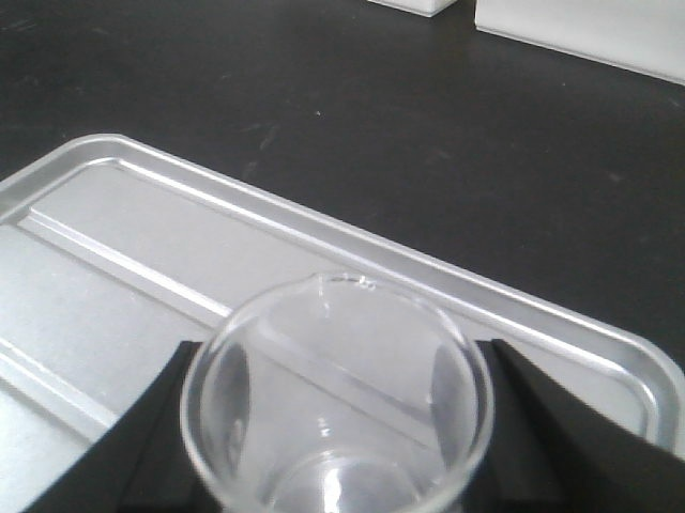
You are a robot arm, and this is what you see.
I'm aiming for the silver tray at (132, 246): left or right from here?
left
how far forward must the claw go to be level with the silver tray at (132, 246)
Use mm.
85
